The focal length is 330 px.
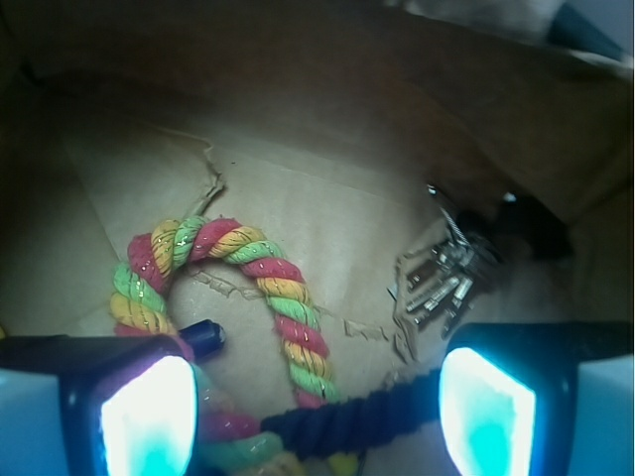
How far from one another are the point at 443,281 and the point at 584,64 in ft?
0.349

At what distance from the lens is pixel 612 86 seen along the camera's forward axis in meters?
0.067

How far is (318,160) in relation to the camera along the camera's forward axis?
0.160 meters

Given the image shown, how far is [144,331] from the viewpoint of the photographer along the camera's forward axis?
0.326ft

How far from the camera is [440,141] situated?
148 millimetres

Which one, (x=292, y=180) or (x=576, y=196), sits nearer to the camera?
(x=576, y=196)

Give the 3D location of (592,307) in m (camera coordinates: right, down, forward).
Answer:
(0.113, 0.025, 0.118)

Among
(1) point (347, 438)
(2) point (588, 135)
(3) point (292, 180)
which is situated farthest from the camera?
(3) point (292, 180)

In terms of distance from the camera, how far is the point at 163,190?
141mm

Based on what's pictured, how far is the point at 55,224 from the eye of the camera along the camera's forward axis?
0.423 feet

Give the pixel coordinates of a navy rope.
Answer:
(357, 420)

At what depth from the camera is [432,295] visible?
15.4 centimetres

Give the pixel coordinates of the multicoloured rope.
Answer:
(247, 268)

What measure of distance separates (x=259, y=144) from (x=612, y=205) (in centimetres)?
13.7

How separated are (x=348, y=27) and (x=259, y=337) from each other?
12.1 cm

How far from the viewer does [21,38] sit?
4.22 inches

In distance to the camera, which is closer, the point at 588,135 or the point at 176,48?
the point at 588,135

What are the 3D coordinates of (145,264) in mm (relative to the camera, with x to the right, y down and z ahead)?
(-53, 7, 110)

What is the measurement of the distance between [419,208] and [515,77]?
82mm
